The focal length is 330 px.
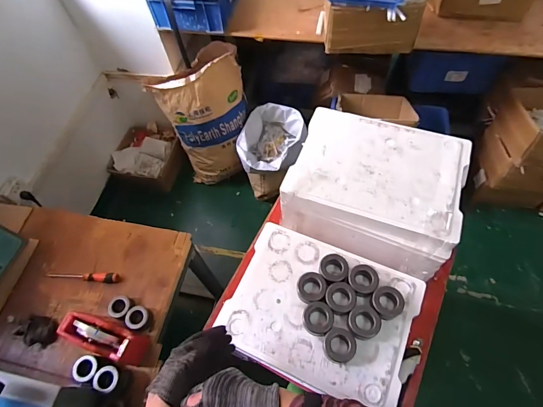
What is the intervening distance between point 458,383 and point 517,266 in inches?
25.29

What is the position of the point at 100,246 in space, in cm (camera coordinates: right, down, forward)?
(-53.3, 13.3, 102.2)

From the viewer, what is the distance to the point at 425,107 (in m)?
1.56

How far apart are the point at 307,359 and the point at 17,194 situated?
47.65 inches

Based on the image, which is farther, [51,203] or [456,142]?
[51,203]

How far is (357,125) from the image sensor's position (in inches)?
32.01

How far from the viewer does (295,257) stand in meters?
0.75

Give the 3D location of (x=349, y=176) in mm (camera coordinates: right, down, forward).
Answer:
(175, -61, 738)

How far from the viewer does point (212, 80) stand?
1.39 m

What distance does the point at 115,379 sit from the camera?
0.75 metres

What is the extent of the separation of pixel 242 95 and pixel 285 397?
4.426 ft

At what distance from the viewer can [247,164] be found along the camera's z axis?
152.2cm

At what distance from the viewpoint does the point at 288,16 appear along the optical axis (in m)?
1.34

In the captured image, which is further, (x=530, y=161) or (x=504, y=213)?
(x=504, y=213)

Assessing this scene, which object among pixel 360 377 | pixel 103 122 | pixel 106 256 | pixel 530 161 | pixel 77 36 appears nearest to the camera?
pixel 360 377

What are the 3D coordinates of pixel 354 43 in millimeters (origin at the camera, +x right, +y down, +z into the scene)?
(291, -558, 1143)

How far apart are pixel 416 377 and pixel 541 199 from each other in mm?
1329

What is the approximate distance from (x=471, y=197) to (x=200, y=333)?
5.344 feet

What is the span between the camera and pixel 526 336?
1330mm

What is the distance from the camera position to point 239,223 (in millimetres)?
1756

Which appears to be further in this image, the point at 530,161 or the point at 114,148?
the point at 114,148

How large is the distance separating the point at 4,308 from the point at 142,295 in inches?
14.99

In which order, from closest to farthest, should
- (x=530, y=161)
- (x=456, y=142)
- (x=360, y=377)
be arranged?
(x=360, y=377), (x=456, y=142), (x=530, y=161)
